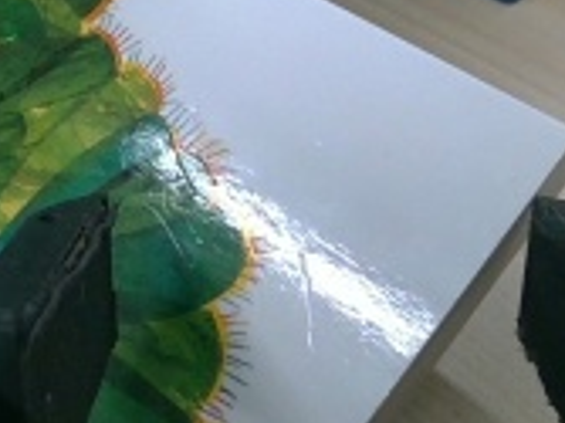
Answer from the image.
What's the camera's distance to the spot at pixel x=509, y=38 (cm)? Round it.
19
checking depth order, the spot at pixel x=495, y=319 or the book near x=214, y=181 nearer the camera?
book near x=214, y=181
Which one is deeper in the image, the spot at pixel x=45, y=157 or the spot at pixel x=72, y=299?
spot at pixel x=45, y=157
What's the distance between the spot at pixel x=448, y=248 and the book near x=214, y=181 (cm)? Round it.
3
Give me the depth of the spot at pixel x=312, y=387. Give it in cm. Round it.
9
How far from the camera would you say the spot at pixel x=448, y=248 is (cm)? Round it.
9
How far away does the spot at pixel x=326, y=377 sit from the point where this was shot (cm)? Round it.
9
